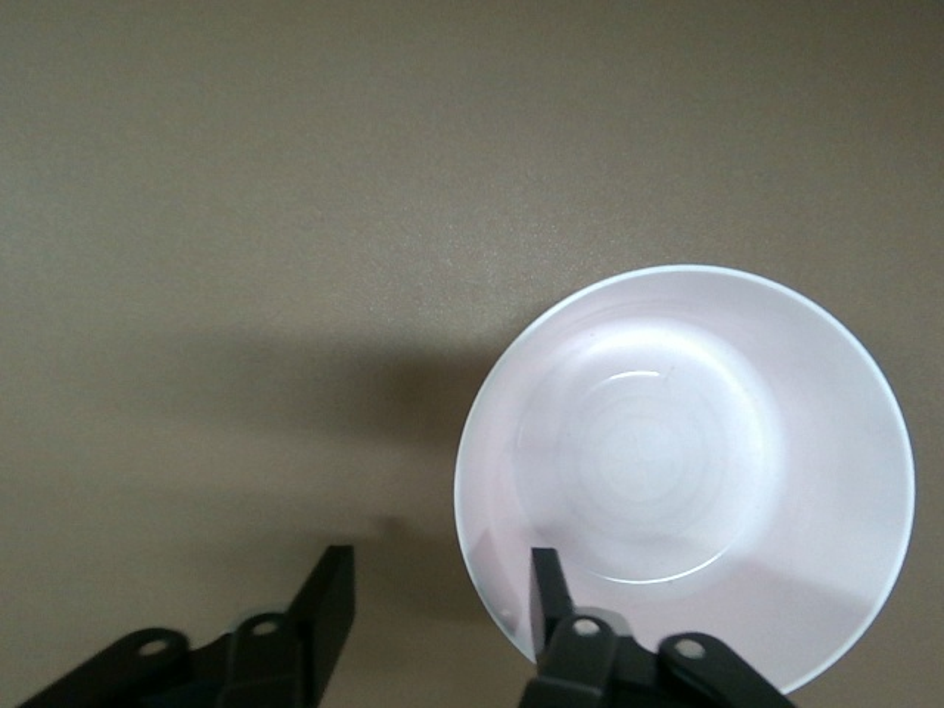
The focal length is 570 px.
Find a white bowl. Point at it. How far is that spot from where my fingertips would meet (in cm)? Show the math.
Where the fingertips would meet: pixel (440, 576), depth ≈ 16.4 cm
White bowl: pixel (686, 428), depth ≈ 18.7 cm
Forward = object depth - fingertip depth = 18.7 - 16.4 = 2.3 cm
Right of the fingertips ≈ 7.9 cm
Down from the fingertips ≈ -4.0 cm
Total distance = √(forward² + right² + down²) = √(2.3² + 7.9² + (-4.0)²) = 9.1 cm
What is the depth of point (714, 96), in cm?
18.3
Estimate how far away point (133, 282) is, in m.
0.188
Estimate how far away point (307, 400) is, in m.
0.190
